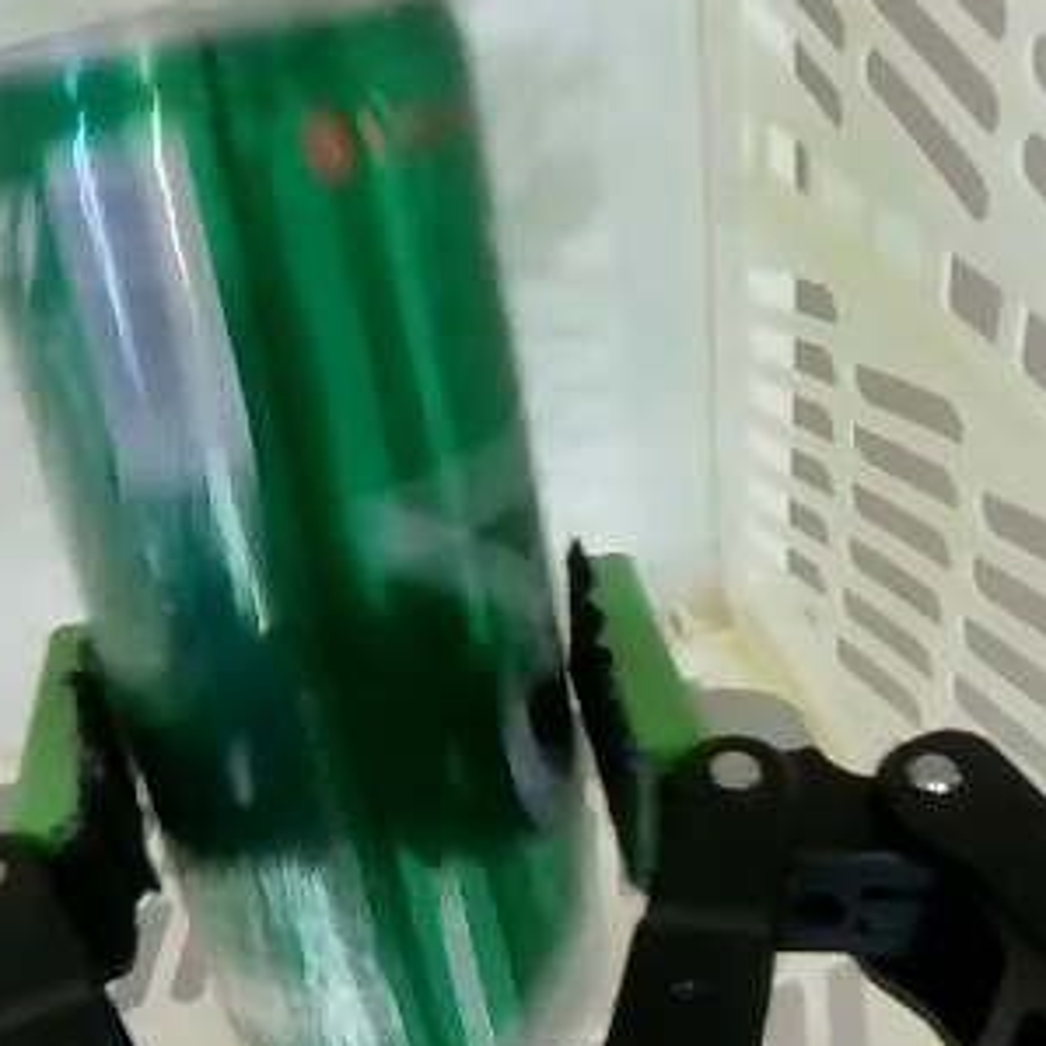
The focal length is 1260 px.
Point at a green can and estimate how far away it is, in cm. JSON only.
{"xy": [225, 190], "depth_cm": 10.1}
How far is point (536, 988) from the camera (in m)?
0.130
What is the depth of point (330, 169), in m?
0.104
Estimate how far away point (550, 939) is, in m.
0.131
